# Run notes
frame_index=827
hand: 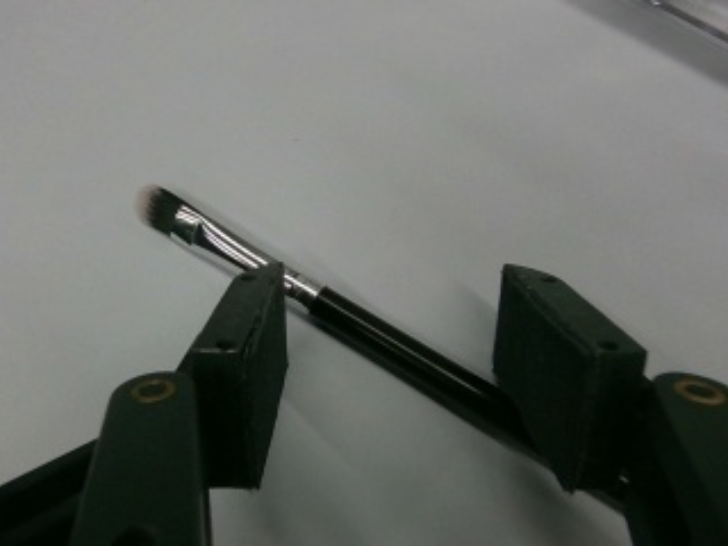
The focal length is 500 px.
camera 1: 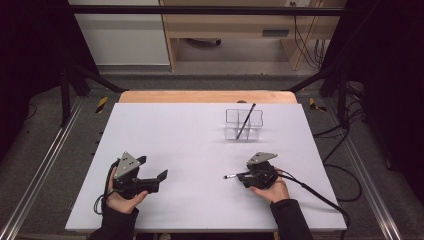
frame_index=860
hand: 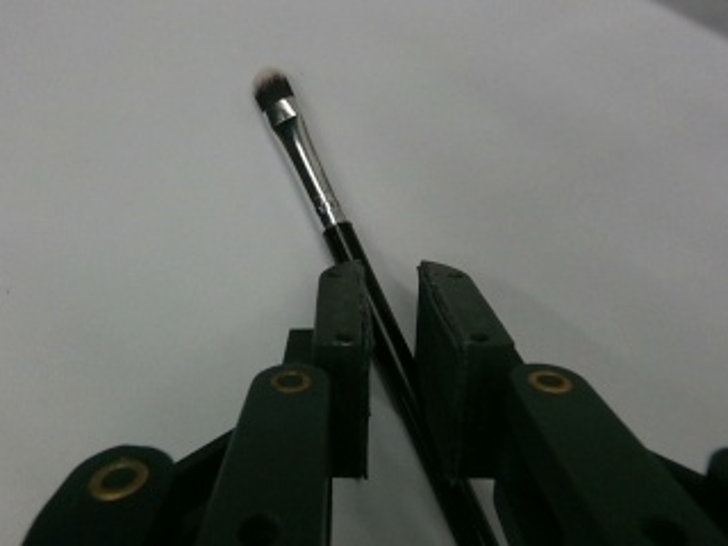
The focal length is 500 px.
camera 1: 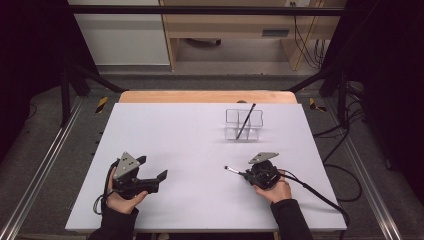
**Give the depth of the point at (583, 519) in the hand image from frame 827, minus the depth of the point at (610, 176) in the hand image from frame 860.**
-3.2 centimeters.

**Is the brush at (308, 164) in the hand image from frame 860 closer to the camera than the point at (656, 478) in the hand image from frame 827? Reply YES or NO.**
NO.

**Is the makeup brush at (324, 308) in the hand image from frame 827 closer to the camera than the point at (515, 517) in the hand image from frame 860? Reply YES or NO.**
NO.

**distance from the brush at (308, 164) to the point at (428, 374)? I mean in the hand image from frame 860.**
6.6 centimeters.

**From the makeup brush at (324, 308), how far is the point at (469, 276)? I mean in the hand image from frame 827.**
3.5 centimeters.

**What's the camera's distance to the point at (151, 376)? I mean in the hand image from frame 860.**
10.7 centimeters.

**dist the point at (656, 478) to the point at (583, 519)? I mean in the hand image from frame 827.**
4.0 centimeters.

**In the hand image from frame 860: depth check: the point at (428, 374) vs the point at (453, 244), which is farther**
The point at (453, 244).

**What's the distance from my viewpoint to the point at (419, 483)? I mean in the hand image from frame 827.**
9.6 centimeters.

